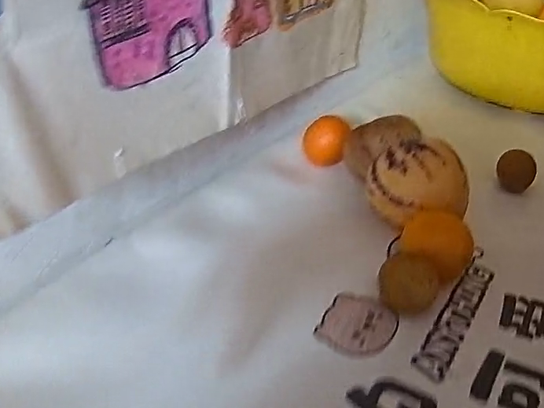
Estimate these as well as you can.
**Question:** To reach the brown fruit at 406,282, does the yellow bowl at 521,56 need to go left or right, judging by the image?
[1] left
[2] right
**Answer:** [1] left

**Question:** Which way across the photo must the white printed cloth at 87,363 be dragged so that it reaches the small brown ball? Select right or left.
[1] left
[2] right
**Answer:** [2] right

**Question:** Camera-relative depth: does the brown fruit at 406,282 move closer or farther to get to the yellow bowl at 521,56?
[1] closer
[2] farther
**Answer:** [2] farther

